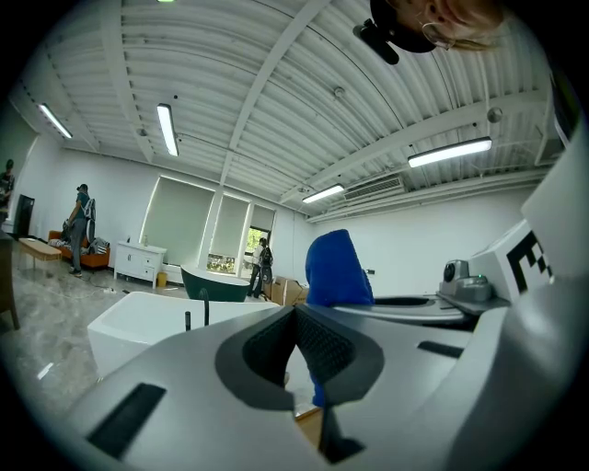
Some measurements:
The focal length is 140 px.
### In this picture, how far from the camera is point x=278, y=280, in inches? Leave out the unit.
128.7

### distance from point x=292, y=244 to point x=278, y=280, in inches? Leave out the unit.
62.0

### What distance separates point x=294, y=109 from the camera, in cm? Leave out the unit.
142.8

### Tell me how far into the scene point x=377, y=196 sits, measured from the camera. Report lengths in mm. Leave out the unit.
2683

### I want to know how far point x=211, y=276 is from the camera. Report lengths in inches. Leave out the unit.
86.2

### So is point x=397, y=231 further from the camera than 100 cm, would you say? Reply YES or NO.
YES

